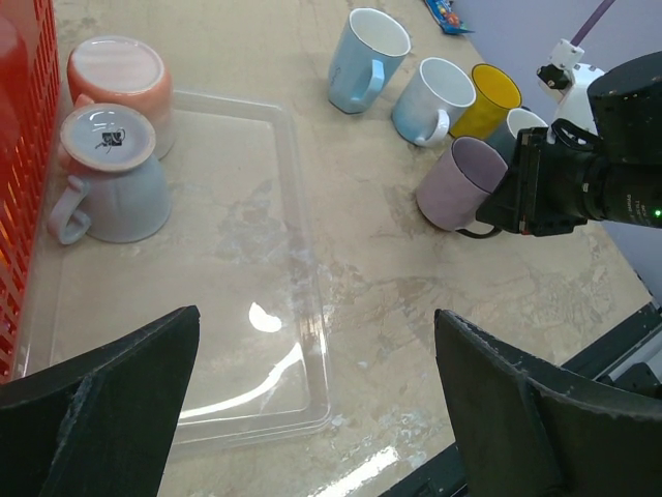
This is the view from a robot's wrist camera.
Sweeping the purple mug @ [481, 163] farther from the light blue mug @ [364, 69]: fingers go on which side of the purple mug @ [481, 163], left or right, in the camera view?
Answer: left
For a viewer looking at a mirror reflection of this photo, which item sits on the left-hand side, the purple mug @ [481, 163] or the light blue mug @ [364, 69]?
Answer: the purple mug
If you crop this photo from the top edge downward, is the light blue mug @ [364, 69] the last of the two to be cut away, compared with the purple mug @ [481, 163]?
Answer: no
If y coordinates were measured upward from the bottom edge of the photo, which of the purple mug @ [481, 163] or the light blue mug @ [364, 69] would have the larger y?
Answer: the light blue mug
